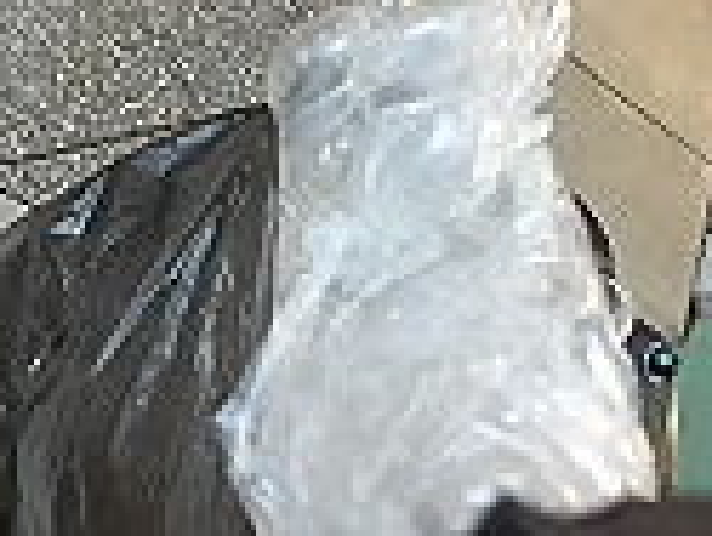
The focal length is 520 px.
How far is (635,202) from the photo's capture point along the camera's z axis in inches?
45.85

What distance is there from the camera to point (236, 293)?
146 millimetres

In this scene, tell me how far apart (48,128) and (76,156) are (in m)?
0.05

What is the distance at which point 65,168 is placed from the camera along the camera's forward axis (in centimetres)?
71.9

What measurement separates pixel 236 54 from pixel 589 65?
77.1cm

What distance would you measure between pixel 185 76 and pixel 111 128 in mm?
151

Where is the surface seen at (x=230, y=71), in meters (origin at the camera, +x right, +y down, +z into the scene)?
(-0.212, -0.332, 0.865)

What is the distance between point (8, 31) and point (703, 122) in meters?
1.47

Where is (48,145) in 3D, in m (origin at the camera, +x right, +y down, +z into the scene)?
(-0.435, -0.174, 0.714)

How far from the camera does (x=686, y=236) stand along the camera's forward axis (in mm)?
1224

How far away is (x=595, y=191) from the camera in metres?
1.11

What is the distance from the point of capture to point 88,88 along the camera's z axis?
752 millimetres

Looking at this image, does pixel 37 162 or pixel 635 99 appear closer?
pixel 37 162

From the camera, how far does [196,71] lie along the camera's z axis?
2.742ft

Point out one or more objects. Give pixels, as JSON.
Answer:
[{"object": "trash bag", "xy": [128, 344]}]

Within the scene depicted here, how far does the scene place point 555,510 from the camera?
124mm

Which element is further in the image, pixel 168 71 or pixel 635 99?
pixel 635 99
